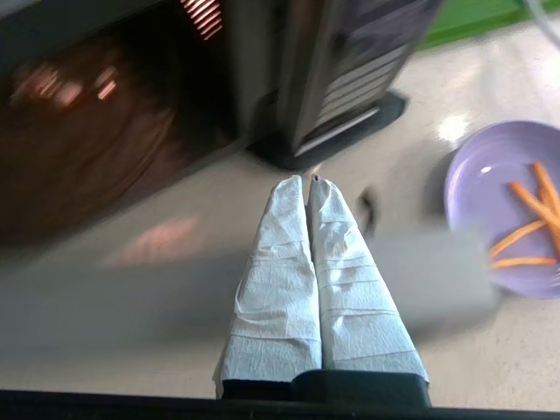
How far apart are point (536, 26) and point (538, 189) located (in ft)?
0.68

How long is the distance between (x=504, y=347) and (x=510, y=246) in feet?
0.35

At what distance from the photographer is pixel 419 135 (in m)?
0.43

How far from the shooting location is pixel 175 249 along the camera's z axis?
39.1cm

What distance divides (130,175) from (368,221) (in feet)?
0.82

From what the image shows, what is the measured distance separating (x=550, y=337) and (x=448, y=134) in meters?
0.24

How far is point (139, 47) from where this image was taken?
1.217 ft

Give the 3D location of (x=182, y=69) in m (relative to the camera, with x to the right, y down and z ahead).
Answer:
(-0.098, -0.140, 0.371)

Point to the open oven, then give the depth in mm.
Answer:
(67,134), 355 mm

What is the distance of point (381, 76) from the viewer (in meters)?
0.31

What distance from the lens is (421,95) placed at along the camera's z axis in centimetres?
44.0

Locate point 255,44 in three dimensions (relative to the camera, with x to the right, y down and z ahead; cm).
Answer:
(-1.6, -10.2, 23.2)

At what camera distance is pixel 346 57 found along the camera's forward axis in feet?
0.79

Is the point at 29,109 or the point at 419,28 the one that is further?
the point at 29,109

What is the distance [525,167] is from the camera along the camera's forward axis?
1.414 feet

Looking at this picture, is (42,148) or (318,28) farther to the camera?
(42,148)

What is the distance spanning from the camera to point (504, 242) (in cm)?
40.9

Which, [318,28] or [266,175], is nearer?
[318,28]
